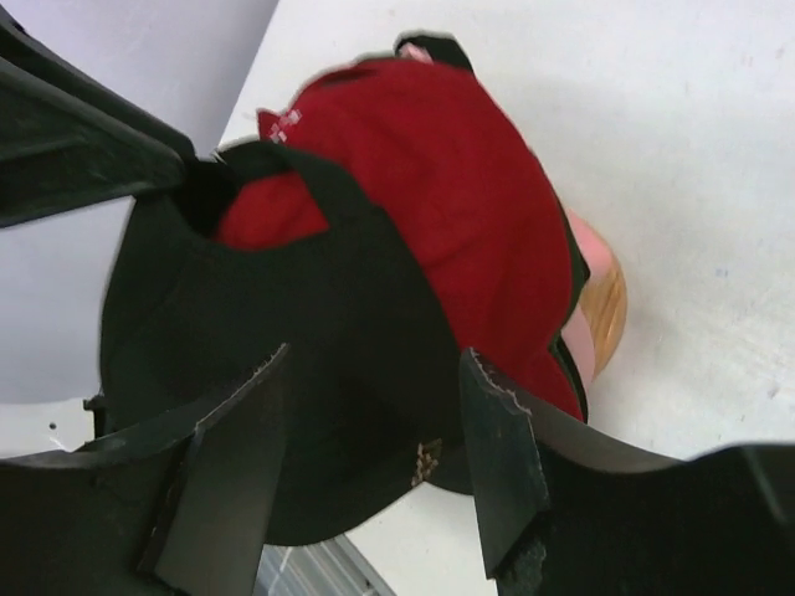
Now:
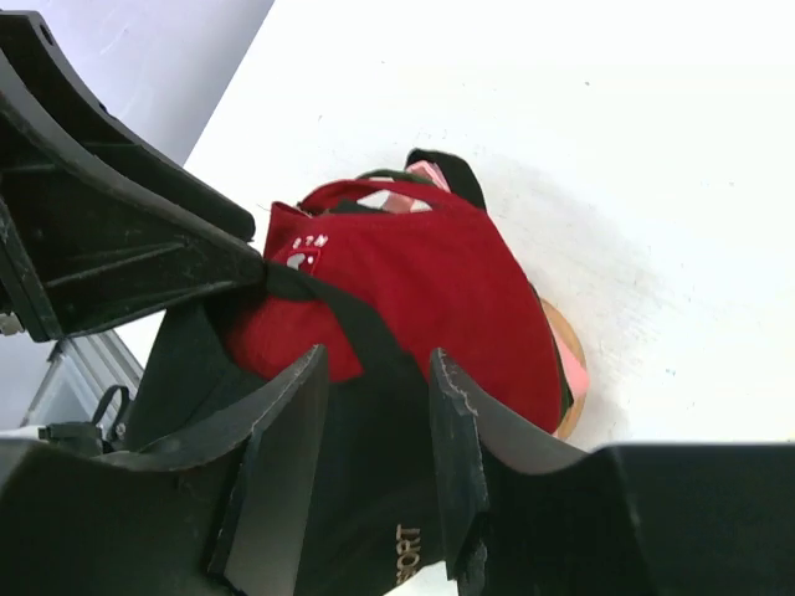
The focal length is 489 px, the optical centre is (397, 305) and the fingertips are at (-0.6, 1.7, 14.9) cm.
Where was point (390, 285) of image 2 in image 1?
[363, 143]
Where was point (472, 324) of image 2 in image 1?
[456, 175]
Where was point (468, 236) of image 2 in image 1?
[449, 89]
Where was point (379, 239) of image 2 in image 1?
[352, 103]
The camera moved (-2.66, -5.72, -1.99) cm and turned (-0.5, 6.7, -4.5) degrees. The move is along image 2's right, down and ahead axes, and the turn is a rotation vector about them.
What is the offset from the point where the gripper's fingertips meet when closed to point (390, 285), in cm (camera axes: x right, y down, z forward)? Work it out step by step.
In image 1: (363, 143)
Lens distortion: small
Corrected for the turn = (363, 143) rotated by (0.5, -6.7, 4.5) degrees = (318, 132)
Parallax in y = 132 - 285 = -153 px
Pixels from centre = 132 - 305 = -173 px
Depth = (focal length * move down - pixels from centre * move ahead) / parallax = (489 * (-5.72) - (-173) * (-1.99)) / (-153) = (-2797.08 - 344.27) / (-153) = -3141.35 / (-153) = 20.5 cm
Right of the camera = (x - centre x) * depth / focal length = (390 - 397) * 20.5 / 489 = -0.3 cm
Down from the camera = (y - centre y) * depth / focal length = (285 - 305) * 20.5 / 489 = -0.8 cm
Offset = (right, down, depth) - fingertips = (-0.3, -0.8, 20.5) - (-0.6, 1.7, 14.9) = (0.3, -2.5, 5.6) cm
Between the fingers? no
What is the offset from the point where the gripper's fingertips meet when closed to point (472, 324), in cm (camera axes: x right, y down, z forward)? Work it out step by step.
In image 1: (456, 175)
Lens distortion: small
Corrected for the turn = (456, 175) rotated by (0.5, -6.7, 4.5) degrees = (409, 174)
Parallax in y = 174 - 324 = -150 px
Pixels from centre = 174 - 305 = -131 px
Depth = (focal length * move down - pixels from centre * move ahead) / parallax = (489 * (-5.72) - (-131) * (-1.99)) / (-150) = (-2797.08 - 260.69) / (-150) = -3057.77 / (-150) = 20.4 cm
Right of the camera = (x - centre x) * depth / focal length = (472 - 397) * 20.4 / 489 = 3.1 cm
Down from the camera = (y - centre y) * depth / focal length = (324 - 305) * 20.4 / 489 = 0.8 cm
Offset = (right, down, depth) - fingertips = (3.1, 0.8, 20.4) - (-0.6, 1.7, 14.9) = (3.7, -0.9, 5.5) cm
Between the fingers? no
